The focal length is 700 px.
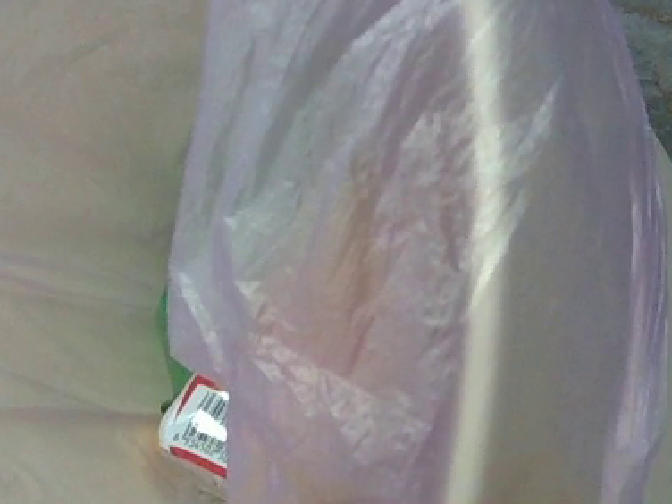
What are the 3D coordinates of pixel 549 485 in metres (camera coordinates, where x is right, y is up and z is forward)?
(0.019, -0.021, 0.059)

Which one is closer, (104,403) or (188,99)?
(188,99)

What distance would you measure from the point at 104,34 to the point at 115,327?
0.390 feet

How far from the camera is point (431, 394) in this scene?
0.195 ft

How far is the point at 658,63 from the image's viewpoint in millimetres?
348

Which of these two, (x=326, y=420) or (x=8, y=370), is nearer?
(x=326, y=420)

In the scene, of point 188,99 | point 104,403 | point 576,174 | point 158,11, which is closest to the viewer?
point 576,174

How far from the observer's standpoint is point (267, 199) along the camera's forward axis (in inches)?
3.02

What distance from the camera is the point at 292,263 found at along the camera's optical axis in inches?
2.89

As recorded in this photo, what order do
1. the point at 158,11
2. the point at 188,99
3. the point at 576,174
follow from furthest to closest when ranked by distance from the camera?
the point at 188,99
the point at 158,11
the point at 576,174

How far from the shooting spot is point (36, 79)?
9.37 inches

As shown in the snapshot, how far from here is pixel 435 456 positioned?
0.058 m

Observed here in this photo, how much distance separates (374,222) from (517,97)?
0.057 feet

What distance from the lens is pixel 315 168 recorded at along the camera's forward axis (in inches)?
2.91

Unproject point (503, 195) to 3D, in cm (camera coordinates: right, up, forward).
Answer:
(1.4, 0.5, 6.0)

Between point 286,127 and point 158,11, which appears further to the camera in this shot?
point 158,11

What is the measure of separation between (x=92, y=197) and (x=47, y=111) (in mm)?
38

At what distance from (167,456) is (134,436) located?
1.5 centimetres

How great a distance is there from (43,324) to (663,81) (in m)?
0.307

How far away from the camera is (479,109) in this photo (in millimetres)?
63

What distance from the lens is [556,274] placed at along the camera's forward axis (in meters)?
0.061

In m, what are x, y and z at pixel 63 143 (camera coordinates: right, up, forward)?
(-0.097, 0.038, 0.255)

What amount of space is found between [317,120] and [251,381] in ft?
0.093
